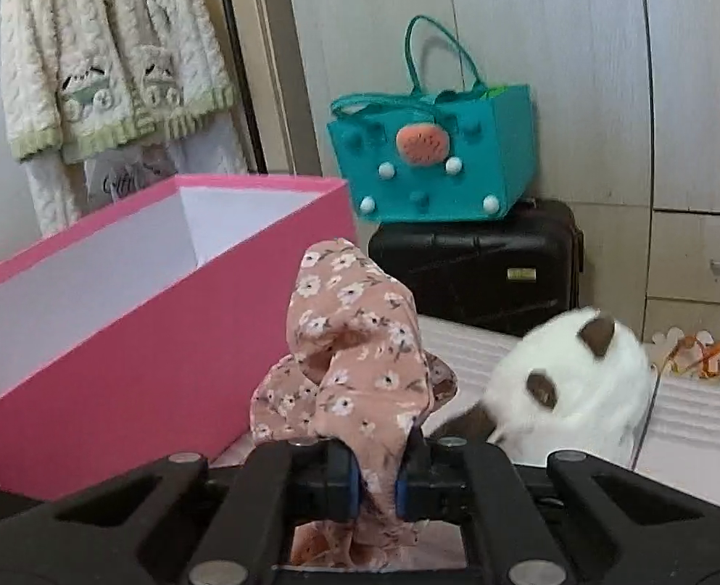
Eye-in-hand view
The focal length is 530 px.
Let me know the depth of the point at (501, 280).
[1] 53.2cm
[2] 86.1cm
2
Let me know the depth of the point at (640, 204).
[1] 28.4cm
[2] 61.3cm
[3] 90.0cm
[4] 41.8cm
3
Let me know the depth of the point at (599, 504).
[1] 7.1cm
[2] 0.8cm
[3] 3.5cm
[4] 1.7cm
1
